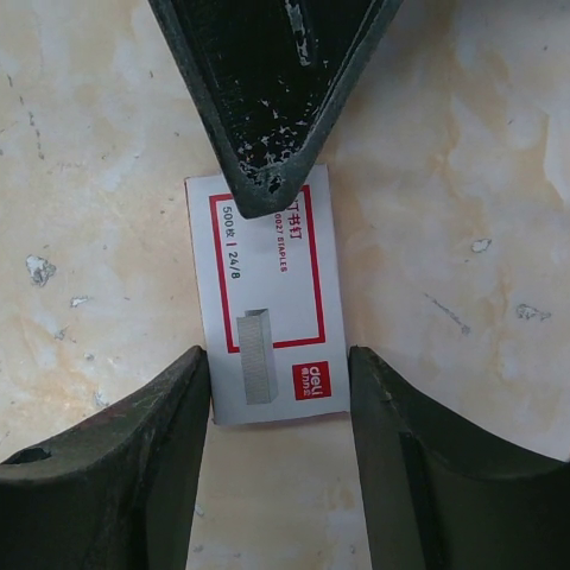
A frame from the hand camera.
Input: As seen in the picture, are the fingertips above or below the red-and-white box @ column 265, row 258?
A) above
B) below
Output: B
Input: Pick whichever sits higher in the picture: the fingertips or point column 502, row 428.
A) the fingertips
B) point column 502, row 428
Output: A
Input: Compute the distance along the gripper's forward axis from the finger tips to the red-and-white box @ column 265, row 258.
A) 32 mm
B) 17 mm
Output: B
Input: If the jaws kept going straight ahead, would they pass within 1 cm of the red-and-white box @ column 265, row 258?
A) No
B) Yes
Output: A
